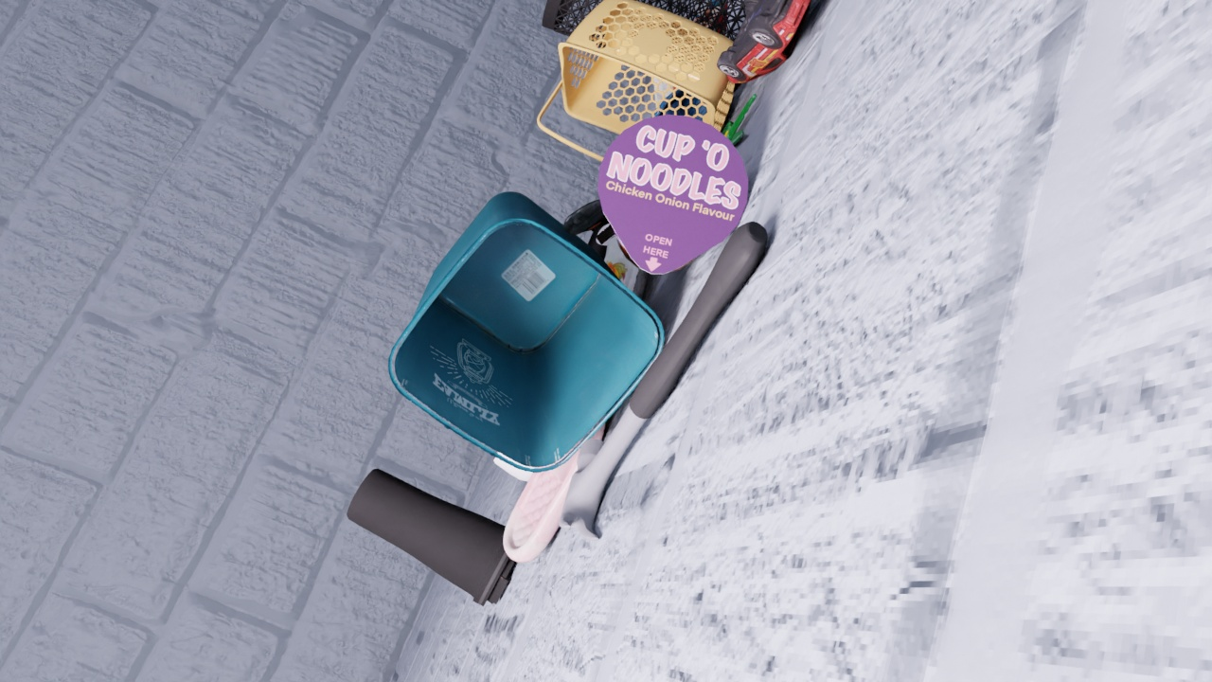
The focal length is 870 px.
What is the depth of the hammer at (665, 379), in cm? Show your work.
Edge pixels: (755, 222), (574, 524)
True size parallel to the image plane ≈ 26.7 cm
Size in pixels = √((755 − 574)² + (524 − 222)²) = 352 px
Distance from the camera = focal length × true size ÷ size in pixels = 870 × 26.7 ÷ 352 = 66.0 cm
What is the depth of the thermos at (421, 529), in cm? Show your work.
Edge pixels: (362, 481), (510, 579)
True size parallel to the image plane ≈ 22.7 cm
Size in pixels = √((510 − 362)² + (579 − 481)²) = 178 px
Distance from the camera = focal length × true size ÷ size in pixels = 870 × 22.7 ÷ 178 = 110.9 cm
